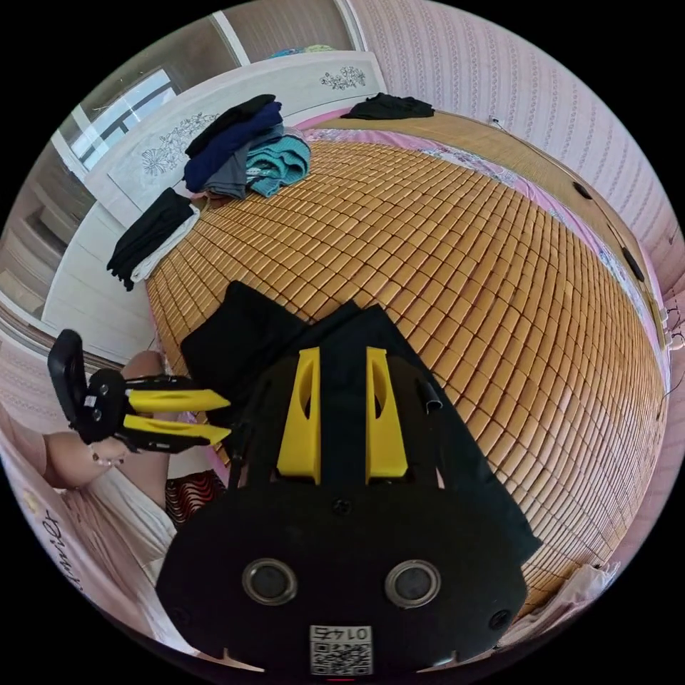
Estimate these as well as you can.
[request] Distance of the surface at (x=362, y=316) relative to the surface at (x=339, y=399)? Round it.
[reply] 4 in
[request] Which one is deeper in the image, the surface at (x=364, y=212) or the surface at (x=463, y=240)?
[reply] the surface at (x=364, y=212)
[request] What's the camera's distance to the surface at (x=362, y=316)? Round it.
[reply] 10 in
[request] Estimate the camera's range to the surface at (x=428, y=340). Round it.
[reply] 10 in
[request] Depth to the surface at (x=394, y=263), please. Round it.
[reply] 11 in
[request] Say the depth of the surface at (x=272, y=300). Round it.
[reply] 12 in
[request] what depth is the surface at (x=339, y=399) at
Round it.
[reply] 9 in
[request] distance from the surface at (x=364, y=212) to the surface at (x=272, y=300)? Round it.
[reply] 9 in
